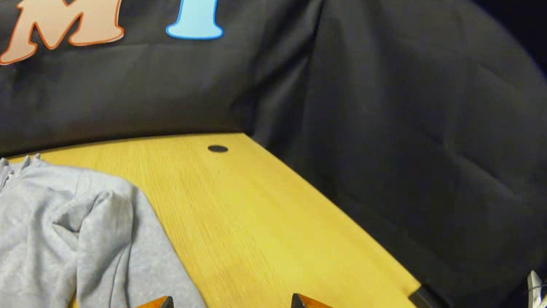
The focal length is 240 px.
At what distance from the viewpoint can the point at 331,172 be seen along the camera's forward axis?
2.721 ft

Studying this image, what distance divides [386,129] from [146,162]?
673mm

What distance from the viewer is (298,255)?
0.959 ft

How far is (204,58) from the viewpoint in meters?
0.641

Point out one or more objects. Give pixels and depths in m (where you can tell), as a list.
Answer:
- sweatshirt (14, 240)
- black cloth wall (408, 139): 0.611 m
- table (276, 226): 0.349 m

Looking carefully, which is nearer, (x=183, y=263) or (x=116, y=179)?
(x=183, y=263)

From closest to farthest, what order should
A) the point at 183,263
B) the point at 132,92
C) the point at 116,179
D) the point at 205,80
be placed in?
the point at 183,263
the point at 116,179
the point at 132,92
the point at 205,80

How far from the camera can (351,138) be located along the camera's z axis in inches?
29.80

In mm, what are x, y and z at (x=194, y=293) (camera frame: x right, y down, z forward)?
(-79, 163, 190)

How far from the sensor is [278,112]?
844mm

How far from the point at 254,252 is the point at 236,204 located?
12.3 centimetres

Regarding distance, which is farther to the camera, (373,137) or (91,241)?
(373,137)

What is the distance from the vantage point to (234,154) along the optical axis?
1.993 feet

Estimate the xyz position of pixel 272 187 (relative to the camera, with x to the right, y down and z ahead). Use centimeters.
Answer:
(-0.2, 7.6, 46.7)

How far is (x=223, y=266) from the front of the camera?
0.250 m

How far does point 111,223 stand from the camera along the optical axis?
0.210 meters

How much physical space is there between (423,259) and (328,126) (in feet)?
1.970

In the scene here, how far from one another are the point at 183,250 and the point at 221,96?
22.68 inches
